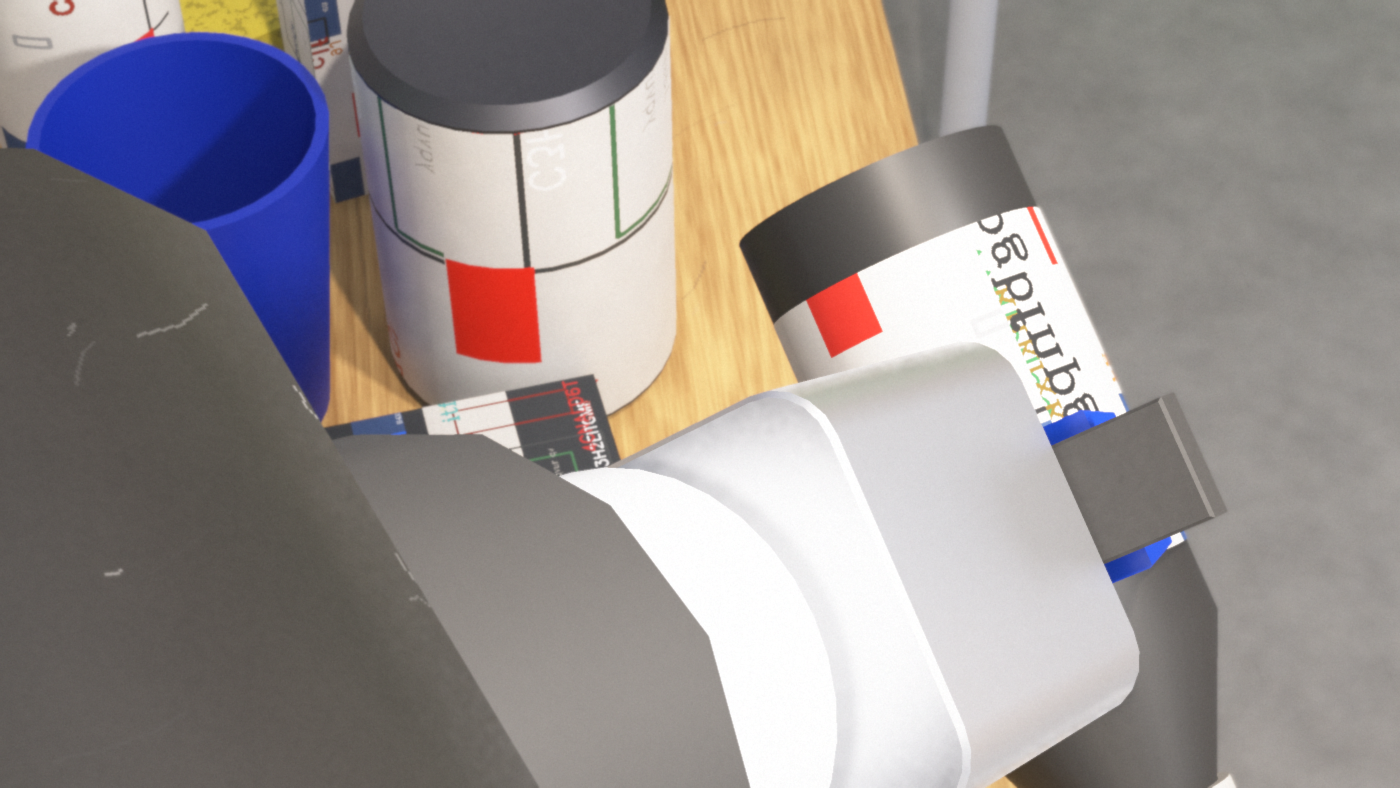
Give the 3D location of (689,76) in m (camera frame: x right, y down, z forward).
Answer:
(-0.003, -0.091, 0.744)

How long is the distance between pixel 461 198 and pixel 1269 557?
108.3 cm

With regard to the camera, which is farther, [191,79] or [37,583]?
[191,79]

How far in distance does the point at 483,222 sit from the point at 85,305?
0.365 m

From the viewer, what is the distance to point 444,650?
0.226 meters

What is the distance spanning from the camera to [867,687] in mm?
313

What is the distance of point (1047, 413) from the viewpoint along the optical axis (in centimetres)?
41.1

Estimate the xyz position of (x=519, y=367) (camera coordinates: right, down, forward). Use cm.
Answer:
(-4.4, -0.6, 63.0)

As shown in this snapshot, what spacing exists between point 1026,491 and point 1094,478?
1.5cm

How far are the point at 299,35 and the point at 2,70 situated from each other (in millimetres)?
77

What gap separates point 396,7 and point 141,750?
420mm

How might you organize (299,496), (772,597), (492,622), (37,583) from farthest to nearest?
1. (772,597)
2. (492,622)
3. (299,496)
4. (37,583)

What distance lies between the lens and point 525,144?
576mm

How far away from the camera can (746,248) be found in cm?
43.2

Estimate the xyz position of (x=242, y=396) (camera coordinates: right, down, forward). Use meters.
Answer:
(-0.042, 0.000, 0.237)

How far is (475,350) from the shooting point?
0.628m

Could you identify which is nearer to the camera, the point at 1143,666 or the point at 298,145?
the point at 1143,666

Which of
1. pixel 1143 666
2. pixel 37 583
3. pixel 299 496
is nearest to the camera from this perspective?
pixel 37 583

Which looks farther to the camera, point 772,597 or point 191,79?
point 191,79

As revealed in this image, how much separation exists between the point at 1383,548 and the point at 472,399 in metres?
1.077

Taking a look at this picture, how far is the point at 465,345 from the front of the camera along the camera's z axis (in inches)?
24.71

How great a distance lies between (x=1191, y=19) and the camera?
192.2 cm

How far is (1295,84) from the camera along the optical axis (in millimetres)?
1873
